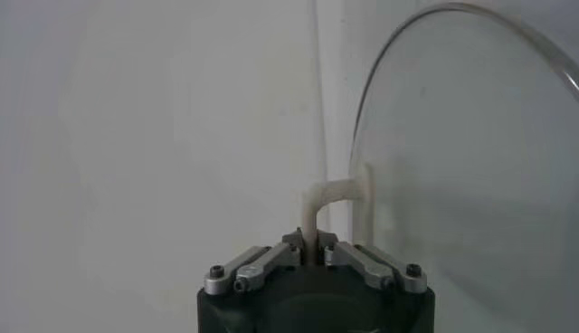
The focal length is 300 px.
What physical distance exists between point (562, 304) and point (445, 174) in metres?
0.083

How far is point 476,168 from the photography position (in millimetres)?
154

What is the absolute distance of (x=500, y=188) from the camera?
14.0cm

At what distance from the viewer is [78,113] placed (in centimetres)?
41.4

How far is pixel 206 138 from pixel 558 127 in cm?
40.6

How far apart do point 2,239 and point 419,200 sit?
0.518 meters

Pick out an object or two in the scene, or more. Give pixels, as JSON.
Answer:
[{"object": "glass", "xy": [471, 162]}, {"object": "handle", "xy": [338, 194]}]

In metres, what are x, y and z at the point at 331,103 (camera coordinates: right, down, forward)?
(0.056, -0.089, 0.413)

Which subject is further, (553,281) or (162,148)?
(162,148)

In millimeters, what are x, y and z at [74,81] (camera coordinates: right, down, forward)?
(-303, -120, 413)

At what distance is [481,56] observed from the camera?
0.477 feet

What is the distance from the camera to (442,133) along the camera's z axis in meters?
0.180

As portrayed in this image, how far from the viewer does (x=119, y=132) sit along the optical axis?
42.4 centimetres

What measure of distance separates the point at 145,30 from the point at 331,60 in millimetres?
274

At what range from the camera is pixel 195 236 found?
0.446 m

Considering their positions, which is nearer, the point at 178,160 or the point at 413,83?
the point at 413,83

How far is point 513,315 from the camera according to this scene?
138mm
